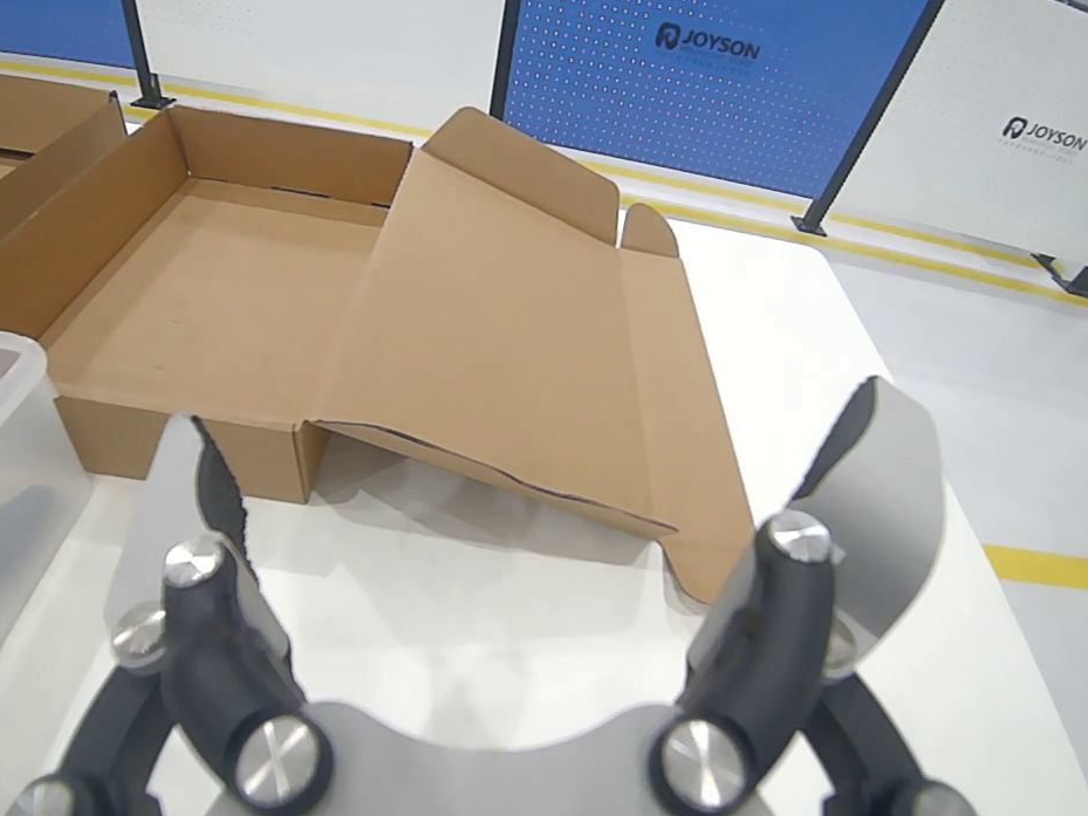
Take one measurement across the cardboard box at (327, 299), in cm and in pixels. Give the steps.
Real size ~ 48.3 cm
Opposite edges: (11, 232), (714, 381)
Apparent size = sqrt((714 - 11)**2 + (381 - 232)**2) = 719 px
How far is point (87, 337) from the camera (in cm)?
36.2
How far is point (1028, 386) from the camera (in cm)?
177.9
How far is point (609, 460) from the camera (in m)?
0.321
